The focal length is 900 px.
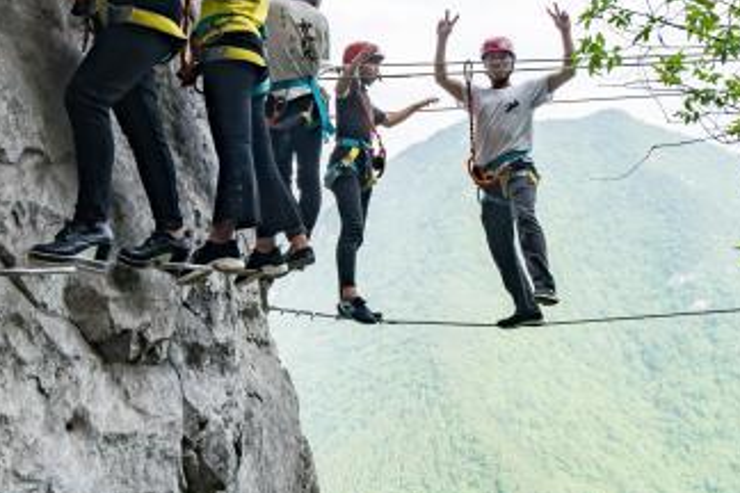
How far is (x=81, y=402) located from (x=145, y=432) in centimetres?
62

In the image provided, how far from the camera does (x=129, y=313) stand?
5.22 m

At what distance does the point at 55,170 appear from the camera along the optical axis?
4901mm

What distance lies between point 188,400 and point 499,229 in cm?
284

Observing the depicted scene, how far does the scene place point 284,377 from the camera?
896 centimetres

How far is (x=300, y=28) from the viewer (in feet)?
21.4

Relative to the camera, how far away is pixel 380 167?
756cm

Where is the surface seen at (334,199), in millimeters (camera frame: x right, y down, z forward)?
(-308, -409, 7354)

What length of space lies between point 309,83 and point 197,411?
2.45 meters

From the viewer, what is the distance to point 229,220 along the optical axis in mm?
5110

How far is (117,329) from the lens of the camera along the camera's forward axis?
16.8 feet

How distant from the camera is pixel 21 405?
4362 millimetres

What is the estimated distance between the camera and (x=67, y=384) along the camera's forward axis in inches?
186

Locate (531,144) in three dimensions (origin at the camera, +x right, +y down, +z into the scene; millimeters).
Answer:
(1274, -846, 7273)

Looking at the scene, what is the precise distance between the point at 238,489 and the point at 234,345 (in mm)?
1129

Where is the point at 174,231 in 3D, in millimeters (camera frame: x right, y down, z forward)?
(-1069, -96, 4851)
